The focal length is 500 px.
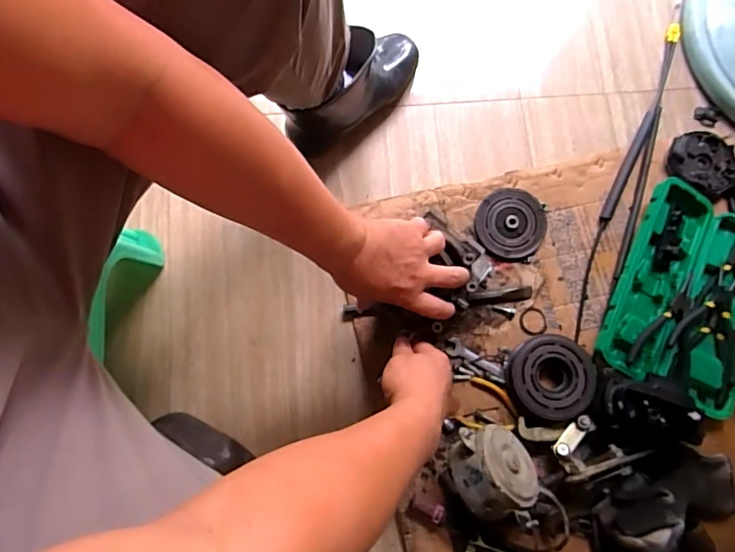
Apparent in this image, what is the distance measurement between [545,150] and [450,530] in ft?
1.885

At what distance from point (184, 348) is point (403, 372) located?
0.375 m

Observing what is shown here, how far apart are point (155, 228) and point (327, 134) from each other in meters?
0.289

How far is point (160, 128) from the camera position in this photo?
0.950ft

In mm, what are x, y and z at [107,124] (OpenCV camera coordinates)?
(-144, -83, 274)

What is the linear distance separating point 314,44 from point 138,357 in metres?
0.498

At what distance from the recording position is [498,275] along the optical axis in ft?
2.432

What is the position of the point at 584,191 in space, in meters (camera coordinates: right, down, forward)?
(0.335, -0.130, 0.769)

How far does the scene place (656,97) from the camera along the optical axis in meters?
0.823

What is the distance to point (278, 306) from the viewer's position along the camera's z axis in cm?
72.6

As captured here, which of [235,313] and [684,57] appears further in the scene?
[684,57]

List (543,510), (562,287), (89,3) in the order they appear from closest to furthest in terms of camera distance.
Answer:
(89,3)
(543,510)
(562,287)

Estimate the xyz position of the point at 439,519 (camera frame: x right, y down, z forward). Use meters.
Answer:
(0.093, 0.310, 0.642)

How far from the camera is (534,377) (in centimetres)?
67.2

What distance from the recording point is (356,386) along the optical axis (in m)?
0.703

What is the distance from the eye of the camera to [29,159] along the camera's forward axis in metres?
0.358

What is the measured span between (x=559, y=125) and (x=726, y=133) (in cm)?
27.7

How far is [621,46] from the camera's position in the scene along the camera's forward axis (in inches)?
33.19

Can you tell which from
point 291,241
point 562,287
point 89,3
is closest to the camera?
point 89,3

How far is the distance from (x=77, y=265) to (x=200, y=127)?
183 millimetres

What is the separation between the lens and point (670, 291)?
0.735m

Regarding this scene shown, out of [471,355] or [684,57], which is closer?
[471,355]
